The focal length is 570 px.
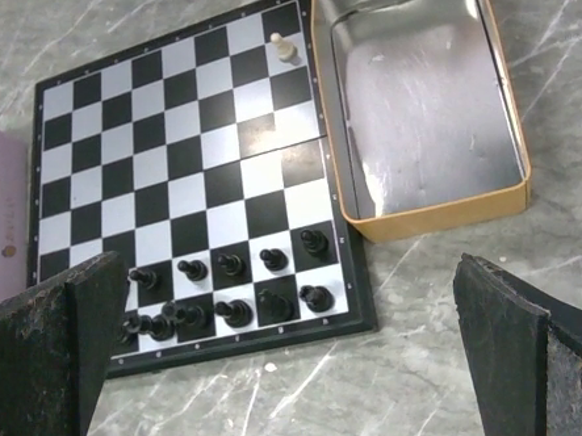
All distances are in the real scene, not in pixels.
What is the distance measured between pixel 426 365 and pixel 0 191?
0.380 meters

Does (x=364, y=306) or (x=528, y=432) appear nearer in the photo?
(x=528, y=432)

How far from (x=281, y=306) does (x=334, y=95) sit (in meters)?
0.160

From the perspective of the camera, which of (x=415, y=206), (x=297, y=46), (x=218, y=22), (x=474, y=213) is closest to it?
(x=474, y=213)

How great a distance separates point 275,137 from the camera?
42.9cm

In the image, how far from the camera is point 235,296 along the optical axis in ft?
1.323

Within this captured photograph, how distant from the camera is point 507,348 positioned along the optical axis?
0.108 metres

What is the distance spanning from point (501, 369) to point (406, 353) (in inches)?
10.34

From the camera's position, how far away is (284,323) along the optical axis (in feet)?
1.265

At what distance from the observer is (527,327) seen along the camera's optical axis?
9.8 centimetres

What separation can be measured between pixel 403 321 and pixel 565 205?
0.127 meters

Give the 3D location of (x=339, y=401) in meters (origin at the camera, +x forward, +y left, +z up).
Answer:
(0.374, -0.032, -0.119)

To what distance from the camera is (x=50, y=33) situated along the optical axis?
58.1 centimetres

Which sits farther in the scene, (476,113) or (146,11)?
(146,11)

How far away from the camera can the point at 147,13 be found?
0.539 metres

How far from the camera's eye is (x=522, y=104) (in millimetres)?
384

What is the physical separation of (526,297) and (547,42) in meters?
0.343

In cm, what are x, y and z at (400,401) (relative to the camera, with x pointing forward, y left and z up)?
(36.0, -6.9, -11.5)

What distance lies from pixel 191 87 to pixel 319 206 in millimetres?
160

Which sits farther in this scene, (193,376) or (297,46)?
(297,46)

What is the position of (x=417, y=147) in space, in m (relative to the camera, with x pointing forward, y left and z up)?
(0.400, -0.090, 0.050)

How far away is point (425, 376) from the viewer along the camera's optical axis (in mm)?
359

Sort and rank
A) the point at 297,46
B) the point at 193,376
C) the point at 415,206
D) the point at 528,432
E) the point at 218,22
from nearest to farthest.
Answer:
the point at 528,432
the point at 415,206
the point at 193,376
the point at 297,46
the point at 218,22
